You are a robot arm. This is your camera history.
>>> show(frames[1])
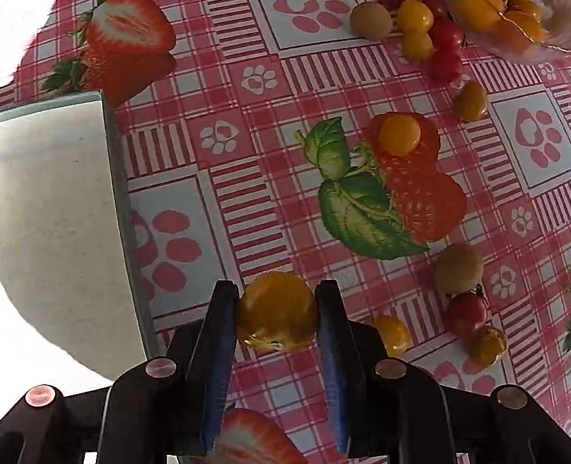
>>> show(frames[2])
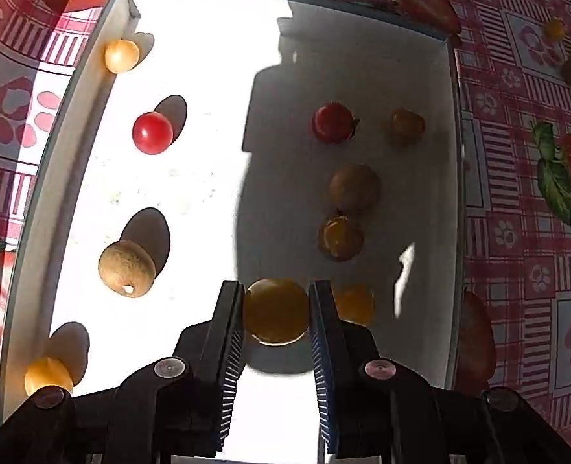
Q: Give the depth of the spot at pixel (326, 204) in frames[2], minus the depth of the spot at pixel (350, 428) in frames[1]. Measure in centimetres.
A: 14 cm
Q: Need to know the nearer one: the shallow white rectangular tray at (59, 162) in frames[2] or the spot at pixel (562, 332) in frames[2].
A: The shallow white rectangular tray at (59, 162) in frames[2]
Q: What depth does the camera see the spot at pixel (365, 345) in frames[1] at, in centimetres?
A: Approximately 9 cm
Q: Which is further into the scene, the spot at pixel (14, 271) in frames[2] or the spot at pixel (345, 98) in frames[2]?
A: The spot at pixel (345, 98) in frames[2]
